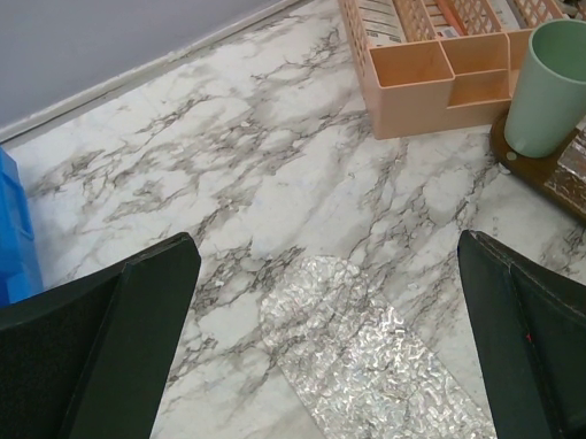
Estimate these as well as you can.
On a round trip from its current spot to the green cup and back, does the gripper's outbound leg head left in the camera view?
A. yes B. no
B. no
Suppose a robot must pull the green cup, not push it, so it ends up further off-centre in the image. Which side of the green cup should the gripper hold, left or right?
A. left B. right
B. right
